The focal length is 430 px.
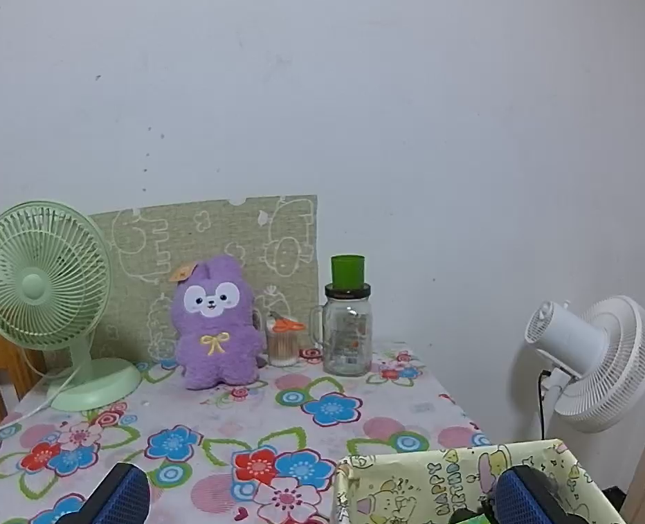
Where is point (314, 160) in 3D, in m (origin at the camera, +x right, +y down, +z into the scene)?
(-0.014, -0.181, 0.746)

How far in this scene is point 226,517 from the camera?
1.147 feet

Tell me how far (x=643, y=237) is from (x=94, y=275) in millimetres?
1192

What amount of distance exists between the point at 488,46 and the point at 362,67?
0.28 meters

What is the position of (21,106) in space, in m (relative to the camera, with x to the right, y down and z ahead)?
(-0.560, -0.331, 0.629)

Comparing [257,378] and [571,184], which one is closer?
[257,378]

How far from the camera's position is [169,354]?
75.9cm

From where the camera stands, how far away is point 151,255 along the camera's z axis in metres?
0.73

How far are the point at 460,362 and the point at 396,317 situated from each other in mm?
185

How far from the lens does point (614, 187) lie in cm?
84.4

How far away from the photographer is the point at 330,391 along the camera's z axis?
611mm

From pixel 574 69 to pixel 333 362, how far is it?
0.83 meters

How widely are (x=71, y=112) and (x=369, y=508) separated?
779 mm

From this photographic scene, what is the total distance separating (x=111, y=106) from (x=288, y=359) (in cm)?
55.9

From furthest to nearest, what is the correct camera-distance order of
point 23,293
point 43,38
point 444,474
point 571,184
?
point 571,184 > point 43,38 > point 23,293 > point 444,474

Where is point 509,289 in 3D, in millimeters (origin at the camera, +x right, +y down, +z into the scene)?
(396, 46, 846)

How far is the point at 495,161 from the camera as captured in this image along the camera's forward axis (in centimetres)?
79.4

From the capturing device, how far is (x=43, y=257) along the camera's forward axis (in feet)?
1.59

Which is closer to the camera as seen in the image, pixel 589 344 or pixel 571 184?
pixel 589 344

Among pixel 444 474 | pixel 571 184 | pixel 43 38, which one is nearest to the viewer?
pixel 444 474

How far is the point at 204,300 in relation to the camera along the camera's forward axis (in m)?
0.66

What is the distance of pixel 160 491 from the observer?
0.38 meters

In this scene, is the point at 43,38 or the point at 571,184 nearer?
the point at 43,38
